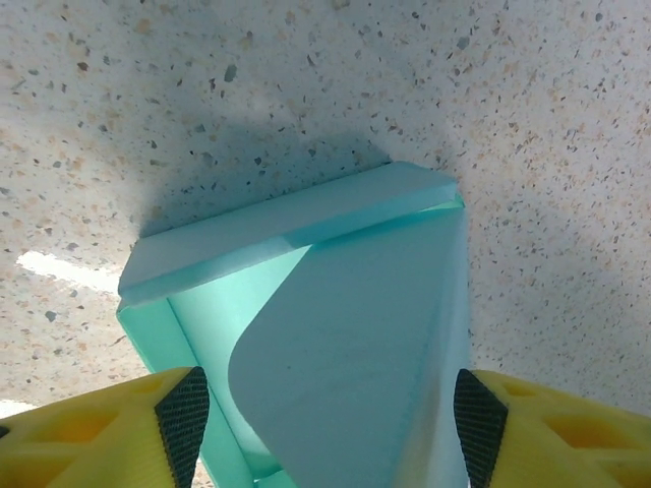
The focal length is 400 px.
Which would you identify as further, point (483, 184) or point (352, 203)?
point (483, 184)

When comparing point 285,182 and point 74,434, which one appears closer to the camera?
point 74,434

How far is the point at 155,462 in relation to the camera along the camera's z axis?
70 millimetres

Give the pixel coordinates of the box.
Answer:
[346, 336]

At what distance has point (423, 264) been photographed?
0.371 ft

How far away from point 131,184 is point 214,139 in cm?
3.1

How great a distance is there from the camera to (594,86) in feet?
0.563

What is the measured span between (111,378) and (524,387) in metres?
0.151

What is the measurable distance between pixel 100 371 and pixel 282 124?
119 millimetres

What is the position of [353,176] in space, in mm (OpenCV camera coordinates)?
(11, -26, 151)

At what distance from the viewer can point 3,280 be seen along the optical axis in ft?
0.423

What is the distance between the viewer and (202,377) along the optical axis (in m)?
0.093

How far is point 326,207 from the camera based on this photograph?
0.129m

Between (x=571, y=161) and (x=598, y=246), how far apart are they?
0.064 meters

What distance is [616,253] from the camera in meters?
0.227

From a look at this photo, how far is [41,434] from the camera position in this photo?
0.205 ft

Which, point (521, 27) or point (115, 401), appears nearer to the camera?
point (115, 401)

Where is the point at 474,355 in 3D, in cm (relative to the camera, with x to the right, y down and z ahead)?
(8.5, 6.4, 22.5)
